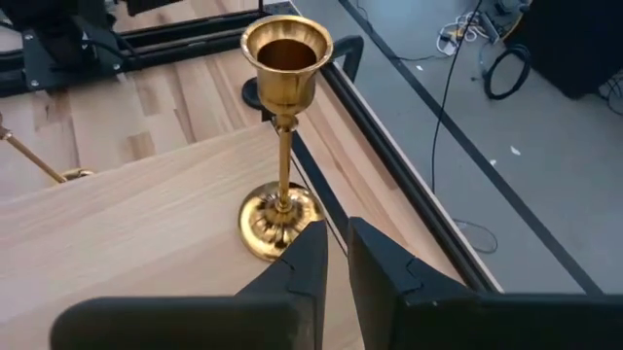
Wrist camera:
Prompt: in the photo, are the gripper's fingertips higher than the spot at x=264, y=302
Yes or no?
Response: Yes.

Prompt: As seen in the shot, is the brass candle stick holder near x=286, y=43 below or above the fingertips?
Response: In the shot, the brass candle stick holder near x=286, y=43 is above the fingertips.

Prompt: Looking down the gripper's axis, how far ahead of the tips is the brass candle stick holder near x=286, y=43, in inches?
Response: The brass candle stick holder near x=286, y=43: 1.9 in.

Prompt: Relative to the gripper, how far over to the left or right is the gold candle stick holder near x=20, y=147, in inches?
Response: Estimate: 11.6 in to the left.

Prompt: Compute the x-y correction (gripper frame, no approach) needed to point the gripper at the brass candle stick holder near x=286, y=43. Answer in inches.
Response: The gripper should go 0.8 in to the left and 2.4 in up.

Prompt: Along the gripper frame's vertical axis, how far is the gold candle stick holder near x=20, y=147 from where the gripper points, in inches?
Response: For the arm to point straight at the gold candle stick holder near x=20, y=147, its up/down shift in the gripper frame is 1.0 in down.

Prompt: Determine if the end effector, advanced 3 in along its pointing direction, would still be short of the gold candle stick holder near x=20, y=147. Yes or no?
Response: yes

